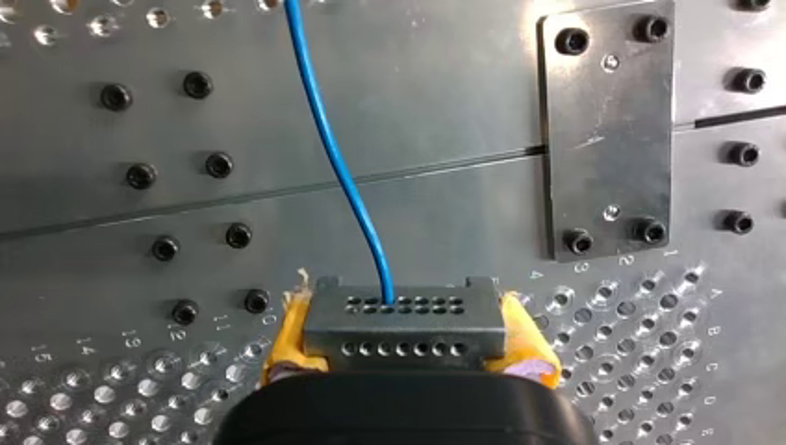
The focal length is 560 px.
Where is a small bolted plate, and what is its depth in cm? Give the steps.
Position in the image: (607, 130)
Endpoints: (544, 130), (670, 130)
Apparent span = 670 - 544 = 126 px
Actual span ≈ 5.0 cm
Distance from the camera = focal length × actual span / apparent span = 560 × 5.0 / 126 = 22.2 cm
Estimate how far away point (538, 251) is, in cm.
24.3
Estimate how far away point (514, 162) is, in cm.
22.8
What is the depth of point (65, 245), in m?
0.23
